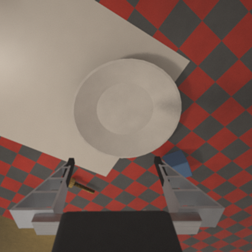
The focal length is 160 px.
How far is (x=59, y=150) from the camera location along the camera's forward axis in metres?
0.278

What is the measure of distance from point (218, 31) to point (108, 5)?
13.6cm

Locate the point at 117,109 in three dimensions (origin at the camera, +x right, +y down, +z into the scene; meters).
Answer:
(-0.014, -0.024, 0.243)

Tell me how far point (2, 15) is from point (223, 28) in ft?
0.862

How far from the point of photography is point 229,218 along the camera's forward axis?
407 mm

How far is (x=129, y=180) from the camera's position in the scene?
326 mm

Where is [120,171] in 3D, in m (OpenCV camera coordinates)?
(-0.012, 0.089, 0.313)

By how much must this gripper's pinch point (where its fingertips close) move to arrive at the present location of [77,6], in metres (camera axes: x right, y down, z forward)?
(-0.045, -0.168, 0.032)

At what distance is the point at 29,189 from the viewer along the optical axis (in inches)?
12.77

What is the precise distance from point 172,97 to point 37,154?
246 millimetres

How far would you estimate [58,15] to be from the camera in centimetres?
18.2

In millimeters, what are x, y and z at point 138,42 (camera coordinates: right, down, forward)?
(15, -105, 204)

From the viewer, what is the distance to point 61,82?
0.722ft

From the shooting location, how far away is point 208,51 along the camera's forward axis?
8.57 inches

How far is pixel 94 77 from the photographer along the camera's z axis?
20.2 cm

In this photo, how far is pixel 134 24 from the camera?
0.639ft

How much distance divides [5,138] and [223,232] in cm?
54.6

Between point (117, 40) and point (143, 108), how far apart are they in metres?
0.098

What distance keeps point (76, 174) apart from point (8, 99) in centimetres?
18.0
